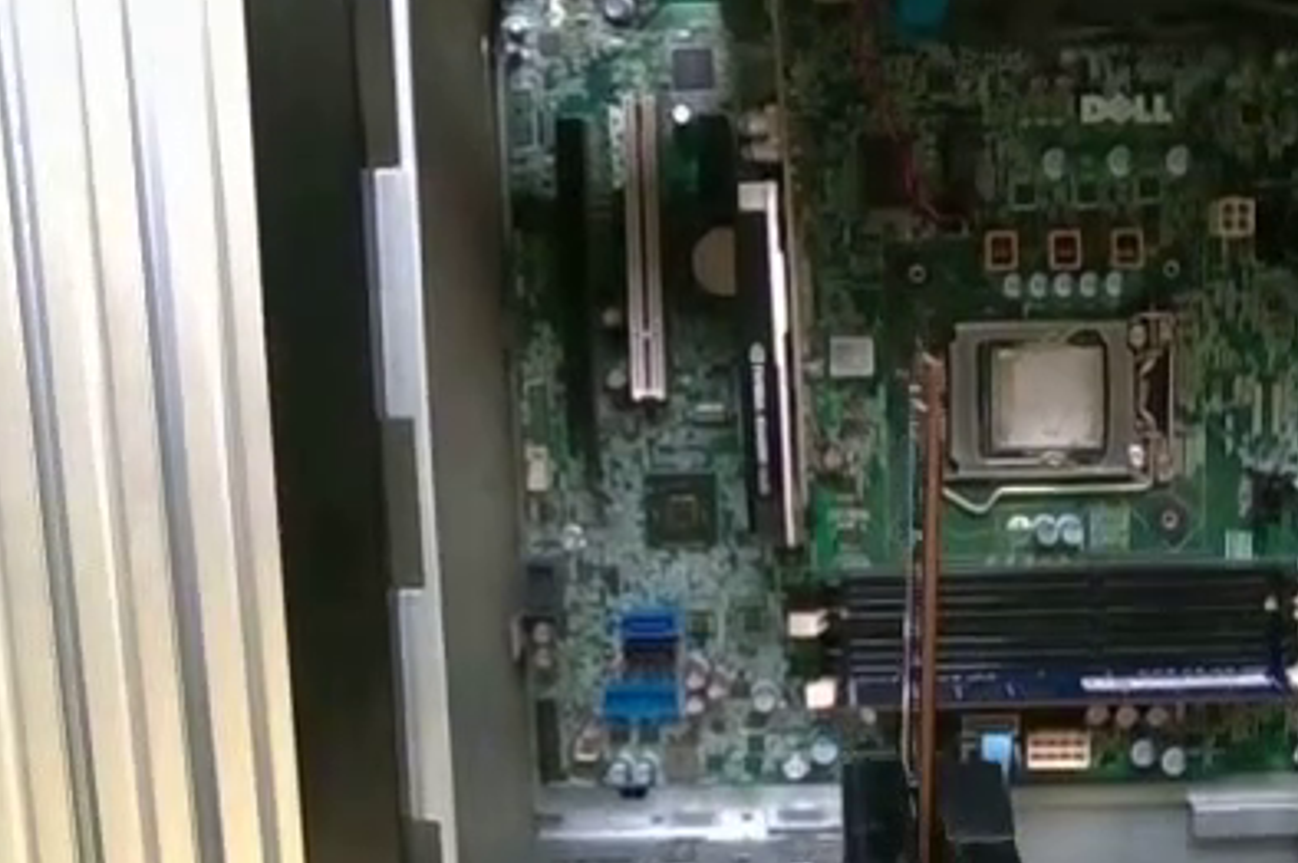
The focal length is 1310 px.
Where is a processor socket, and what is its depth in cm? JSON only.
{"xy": [1049, 413], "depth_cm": 38.5}
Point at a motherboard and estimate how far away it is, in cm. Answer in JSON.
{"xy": [1092, 225], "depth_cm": 38.3}
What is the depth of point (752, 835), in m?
0.407
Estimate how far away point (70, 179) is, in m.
0.393
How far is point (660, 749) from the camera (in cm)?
40.3
